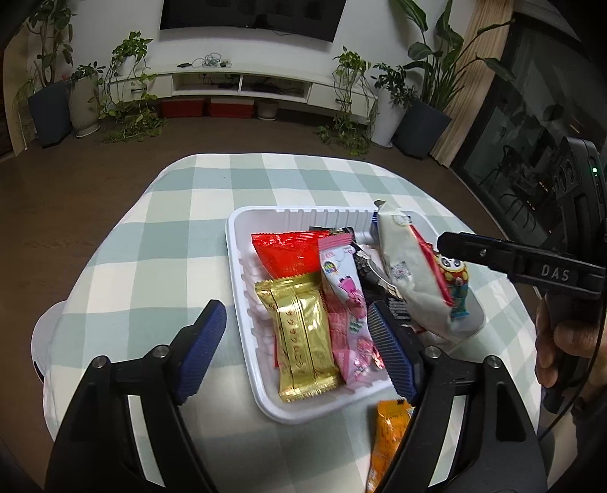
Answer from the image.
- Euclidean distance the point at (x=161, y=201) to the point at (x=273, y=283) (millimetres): 190
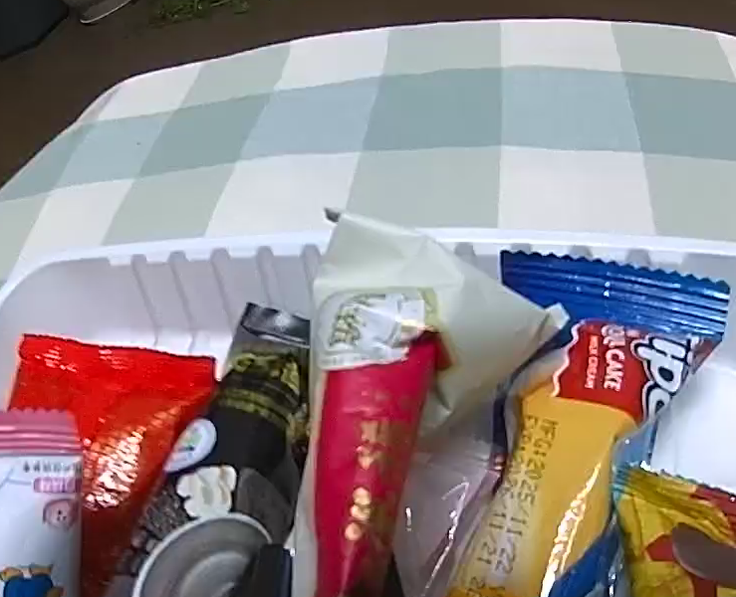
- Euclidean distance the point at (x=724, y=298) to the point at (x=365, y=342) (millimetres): 91
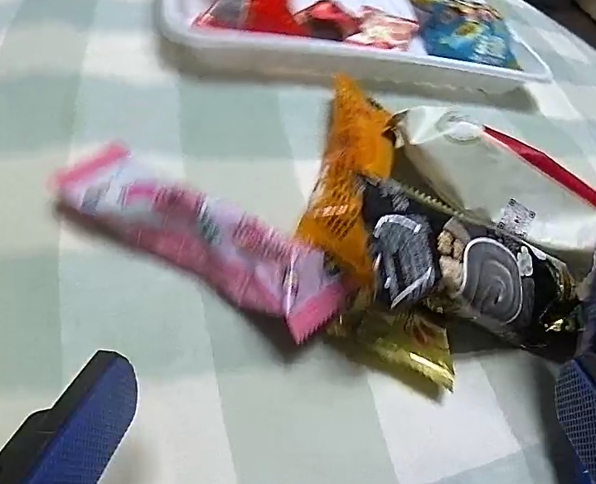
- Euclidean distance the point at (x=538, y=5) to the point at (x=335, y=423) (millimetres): 2373
